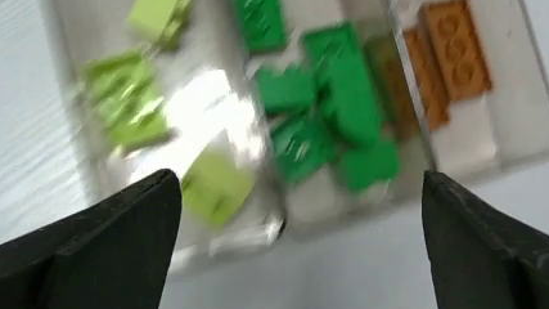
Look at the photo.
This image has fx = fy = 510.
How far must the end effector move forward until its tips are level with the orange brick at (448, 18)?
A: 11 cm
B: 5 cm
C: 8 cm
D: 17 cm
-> D: 17 cm
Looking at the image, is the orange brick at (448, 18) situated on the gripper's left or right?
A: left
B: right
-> B: right
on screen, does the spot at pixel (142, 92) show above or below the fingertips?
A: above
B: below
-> A: above
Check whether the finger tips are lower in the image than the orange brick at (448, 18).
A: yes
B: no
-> A: yes
